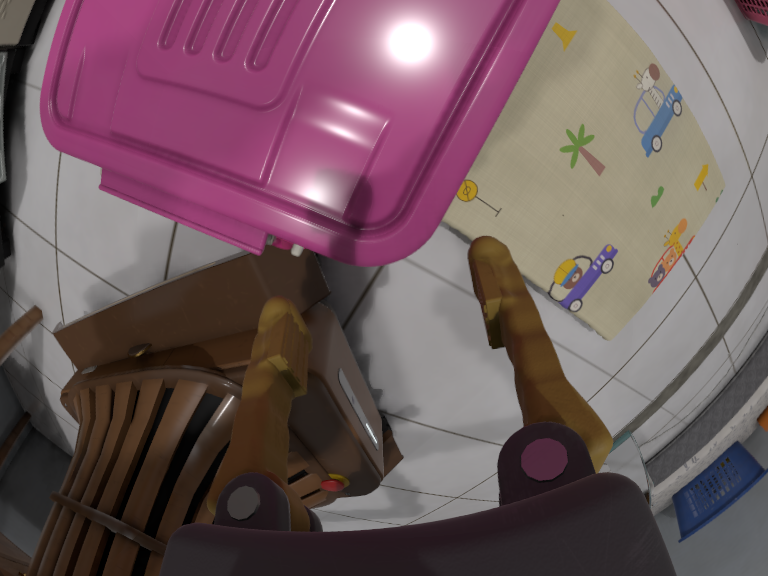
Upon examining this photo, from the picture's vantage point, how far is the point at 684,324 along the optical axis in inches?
20.43

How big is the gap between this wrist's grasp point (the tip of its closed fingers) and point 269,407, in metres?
0.067

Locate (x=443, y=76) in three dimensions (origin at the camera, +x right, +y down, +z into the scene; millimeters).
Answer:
(26, -91, 114)

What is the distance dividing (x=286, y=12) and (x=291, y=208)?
94mm

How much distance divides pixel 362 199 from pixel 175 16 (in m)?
0.139

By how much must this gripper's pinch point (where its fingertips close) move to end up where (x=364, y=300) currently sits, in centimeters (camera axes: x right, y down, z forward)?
(-2.8, 1.5, 32.7)

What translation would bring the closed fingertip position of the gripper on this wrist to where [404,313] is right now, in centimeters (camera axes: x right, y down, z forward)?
(3.1, 3.5, 34.0)

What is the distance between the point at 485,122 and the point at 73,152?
230 millimetres

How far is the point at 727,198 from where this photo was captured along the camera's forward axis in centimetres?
36.3

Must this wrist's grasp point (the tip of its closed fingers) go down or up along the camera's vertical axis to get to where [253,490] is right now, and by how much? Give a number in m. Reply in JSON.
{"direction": "down", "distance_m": 0.042}

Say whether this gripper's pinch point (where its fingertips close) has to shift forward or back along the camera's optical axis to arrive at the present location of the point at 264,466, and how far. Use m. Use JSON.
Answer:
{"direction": "back", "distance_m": 0.065}

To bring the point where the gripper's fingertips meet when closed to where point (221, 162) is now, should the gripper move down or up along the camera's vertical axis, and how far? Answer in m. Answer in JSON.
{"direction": "up", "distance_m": 0.063}

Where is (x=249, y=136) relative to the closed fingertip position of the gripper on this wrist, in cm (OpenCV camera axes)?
(-6.1, -7.3, -1.1)

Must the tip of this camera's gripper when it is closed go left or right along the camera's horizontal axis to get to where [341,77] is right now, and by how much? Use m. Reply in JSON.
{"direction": "left", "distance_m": 0.018}

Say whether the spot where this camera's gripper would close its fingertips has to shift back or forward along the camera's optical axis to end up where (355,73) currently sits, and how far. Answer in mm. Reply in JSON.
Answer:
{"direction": "back", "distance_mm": 22}

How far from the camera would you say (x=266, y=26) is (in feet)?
0.325

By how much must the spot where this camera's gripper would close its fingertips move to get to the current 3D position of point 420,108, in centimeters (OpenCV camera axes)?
(1.6, -8.1, -1.4)

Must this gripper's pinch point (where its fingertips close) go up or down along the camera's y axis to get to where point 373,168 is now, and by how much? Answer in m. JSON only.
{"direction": "up", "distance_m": 0.057}

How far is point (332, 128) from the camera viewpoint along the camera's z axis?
0.418 feet

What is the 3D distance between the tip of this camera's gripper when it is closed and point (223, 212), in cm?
8.9
